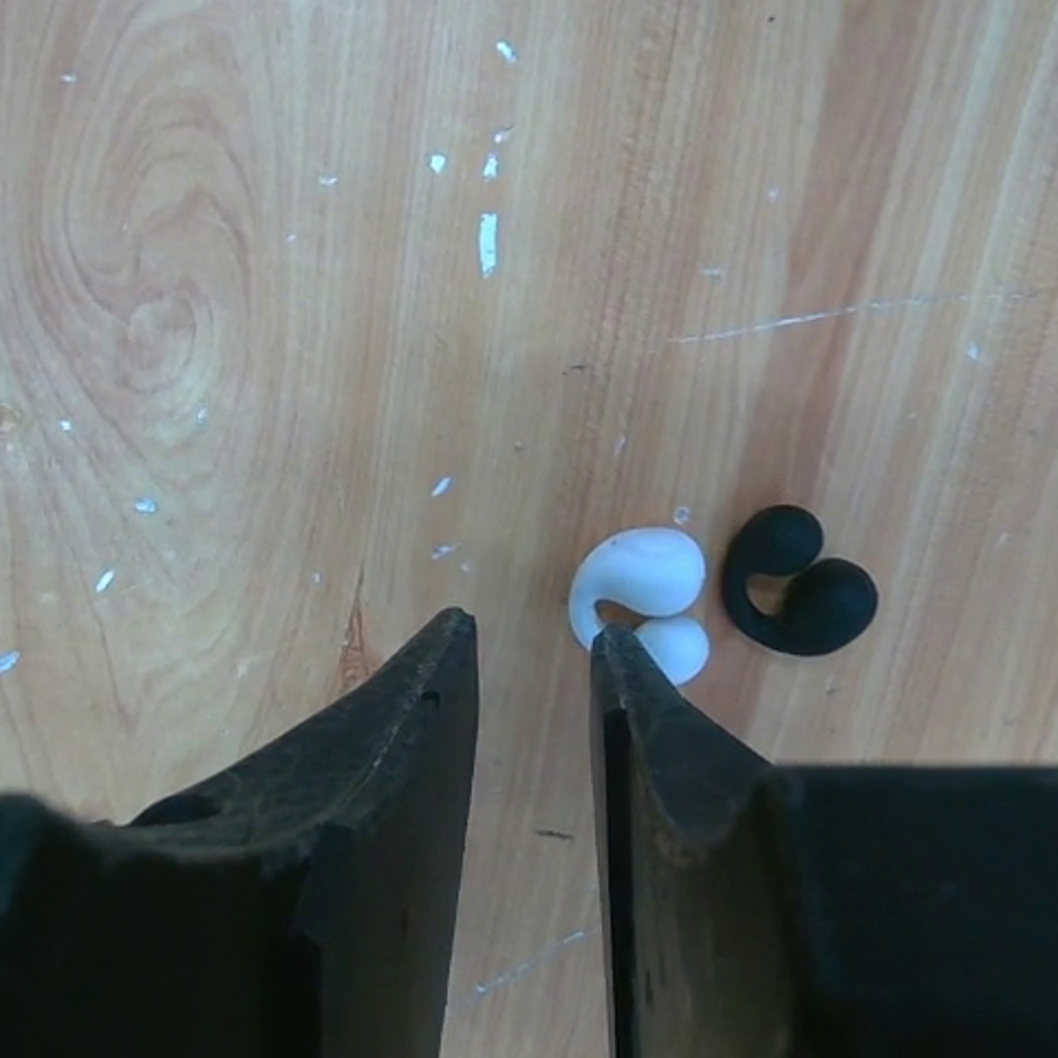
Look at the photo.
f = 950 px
Tell me the width of the earbud located at [827, 611] in the real world.
A: 0.9 centimeters
B: 1.6 centimeters
C: 0.6 centimeters
D: 2.6 centimeters
D: 2.6 centimeters
Report the depth value at the earbud located at [827, 611].
A: 7.2 centimeters
B: 15.8 centimeters
B: 15.8 centimeters
